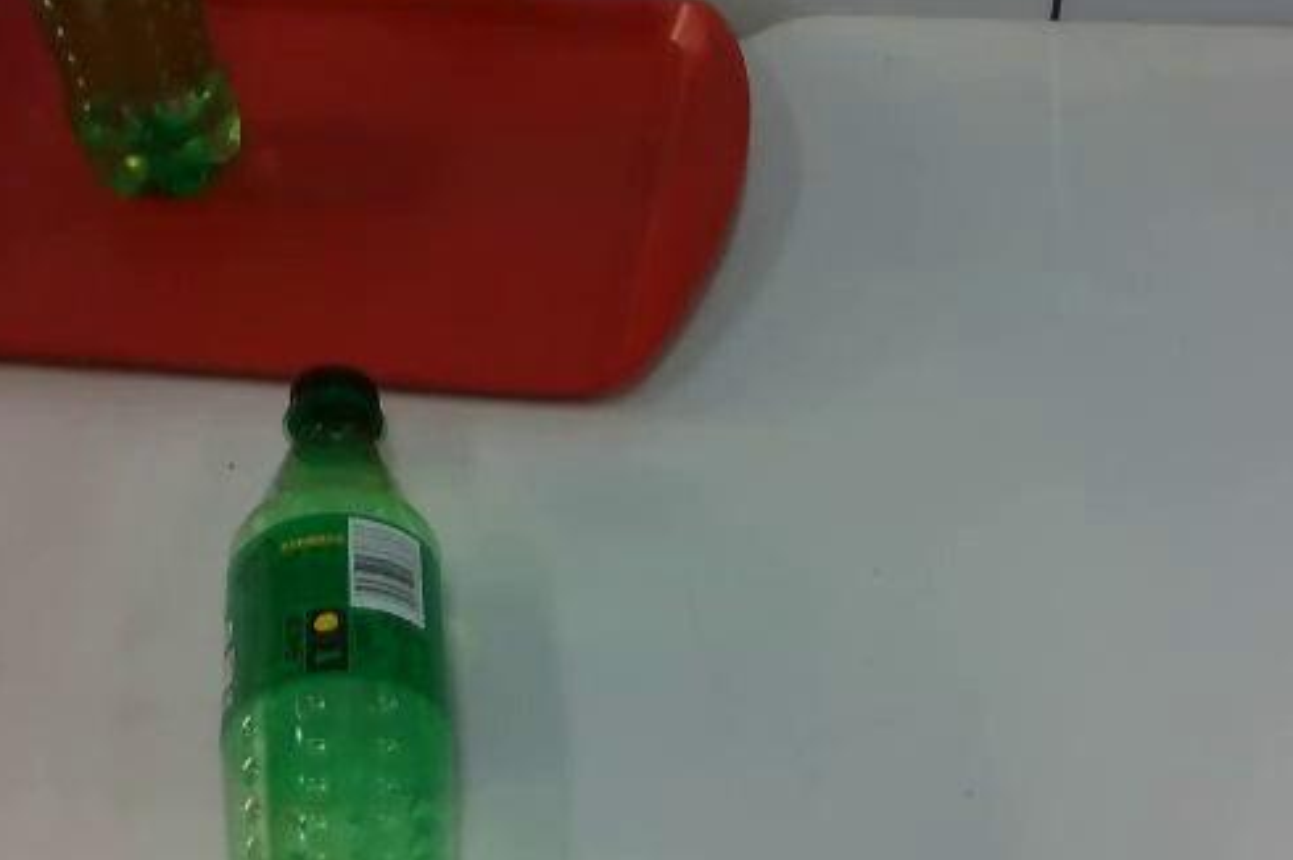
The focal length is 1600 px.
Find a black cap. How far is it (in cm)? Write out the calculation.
Pixel: (331, 397)
Edge pixels: (292, 401), (379, 404)
Apparent size = sqrt((379 - 292)^2 + (404 - 401)^2) = 87 px
True size ≈ 2.8 cm
Distance = focal length * true size / apparent size = 1600 * 2.8 / 87 = 51.5 cm
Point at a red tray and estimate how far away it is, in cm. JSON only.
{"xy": [478, 196], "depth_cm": 64.9}
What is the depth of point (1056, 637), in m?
0.50
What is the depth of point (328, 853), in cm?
39.9
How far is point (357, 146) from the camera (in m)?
0.67
